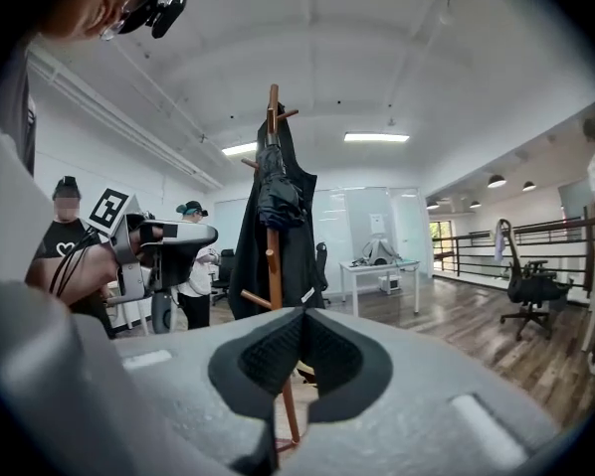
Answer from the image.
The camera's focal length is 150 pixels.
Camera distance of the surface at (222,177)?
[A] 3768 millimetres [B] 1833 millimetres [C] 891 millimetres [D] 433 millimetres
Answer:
[A] 3768 millimetres
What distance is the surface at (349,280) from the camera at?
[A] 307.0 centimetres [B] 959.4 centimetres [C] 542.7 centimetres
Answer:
[A] 307.0 centimetres
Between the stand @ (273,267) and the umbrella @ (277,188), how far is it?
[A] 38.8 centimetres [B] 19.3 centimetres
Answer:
[B] 19.3 centimetres
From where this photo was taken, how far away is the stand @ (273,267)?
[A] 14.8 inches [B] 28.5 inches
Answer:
[A] 14.8 inches
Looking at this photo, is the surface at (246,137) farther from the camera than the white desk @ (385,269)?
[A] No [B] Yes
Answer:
[B] Yes
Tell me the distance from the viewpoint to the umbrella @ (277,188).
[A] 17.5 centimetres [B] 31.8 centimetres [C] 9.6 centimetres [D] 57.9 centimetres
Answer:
[B] 31.8 centimetres
